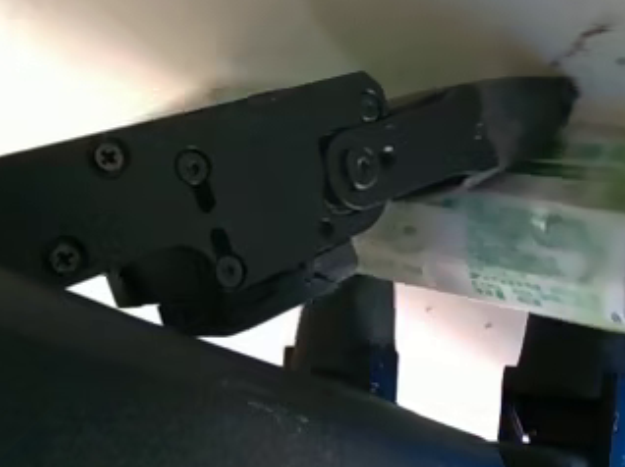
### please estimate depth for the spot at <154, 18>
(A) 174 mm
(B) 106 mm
A

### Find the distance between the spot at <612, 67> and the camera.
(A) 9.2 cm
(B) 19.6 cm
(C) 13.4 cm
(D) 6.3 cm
C

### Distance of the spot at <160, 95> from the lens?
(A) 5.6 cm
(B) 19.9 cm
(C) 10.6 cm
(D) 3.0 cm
B

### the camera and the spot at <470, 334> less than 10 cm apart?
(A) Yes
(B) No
B

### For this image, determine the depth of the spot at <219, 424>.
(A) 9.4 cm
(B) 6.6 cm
B

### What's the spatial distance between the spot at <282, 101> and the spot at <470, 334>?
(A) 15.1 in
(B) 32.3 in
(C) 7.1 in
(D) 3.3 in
C

